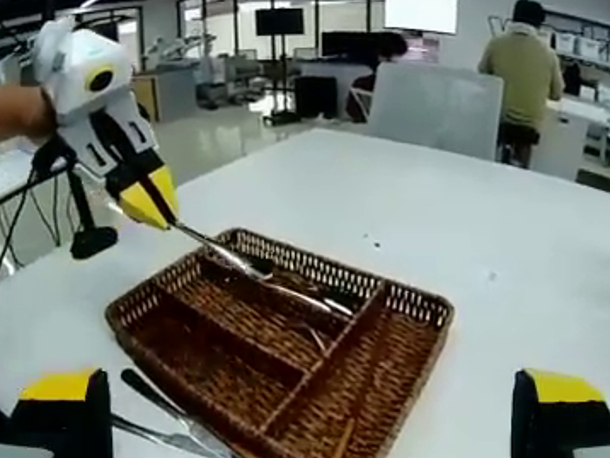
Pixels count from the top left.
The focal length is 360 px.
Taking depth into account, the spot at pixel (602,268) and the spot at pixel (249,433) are 25.5 inches apart.
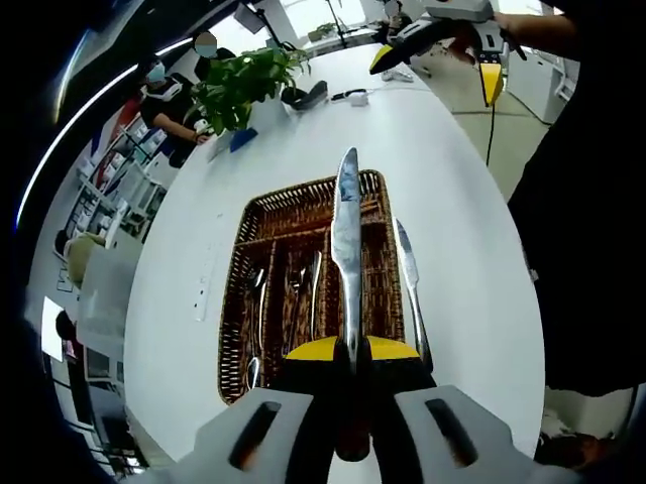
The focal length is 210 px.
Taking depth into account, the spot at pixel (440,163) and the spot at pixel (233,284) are 16.4 inches apart.
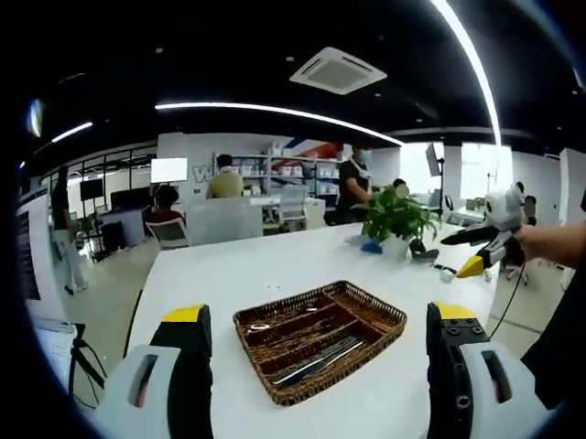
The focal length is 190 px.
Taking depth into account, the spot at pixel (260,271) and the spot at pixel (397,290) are 20.5 inches apart.
